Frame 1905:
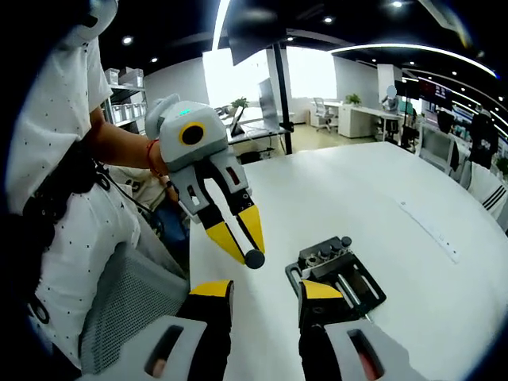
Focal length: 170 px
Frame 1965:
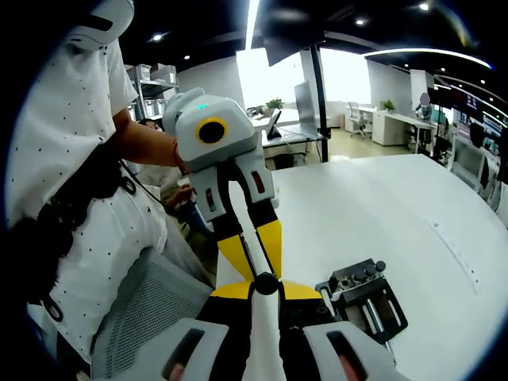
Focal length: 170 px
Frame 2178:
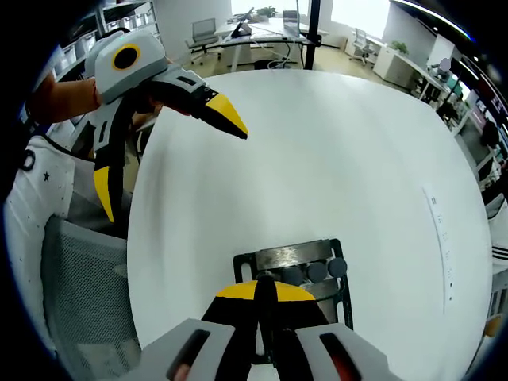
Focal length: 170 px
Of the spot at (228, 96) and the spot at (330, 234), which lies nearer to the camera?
Closer: the spot at (330, 234)
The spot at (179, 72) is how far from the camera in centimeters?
Looks like 12.2 centimetres.
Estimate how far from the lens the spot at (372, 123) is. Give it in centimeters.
Looks like 30.4 centimetres.
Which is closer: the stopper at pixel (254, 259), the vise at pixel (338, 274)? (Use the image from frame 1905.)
The stopper is nearer.
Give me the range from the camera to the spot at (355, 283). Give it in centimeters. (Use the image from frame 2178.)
Around 18.3 centimetres.
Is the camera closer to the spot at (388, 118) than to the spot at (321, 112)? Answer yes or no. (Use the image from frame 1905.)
yes
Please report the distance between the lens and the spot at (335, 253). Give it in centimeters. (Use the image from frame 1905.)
The camera is 24.7 centimetres from the spot at (335, 253).
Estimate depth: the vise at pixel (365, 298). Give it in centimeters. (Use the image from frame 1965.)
About 19.0 centimetres from the camera.
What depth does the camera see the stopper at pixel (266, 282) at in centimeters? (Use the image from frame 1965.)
Depth: 11.8 centimetres.
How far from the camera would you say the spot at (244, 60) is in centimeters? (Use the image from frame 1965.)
308.1 centimetres, roughly.
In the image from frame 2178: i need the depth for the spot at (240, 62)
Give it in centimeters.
Depth: 188.6 centimetres.
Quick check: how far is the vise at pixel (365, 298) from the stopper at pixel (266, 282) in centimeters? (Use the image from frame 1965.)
Somewhere around 19.2 centimetres.
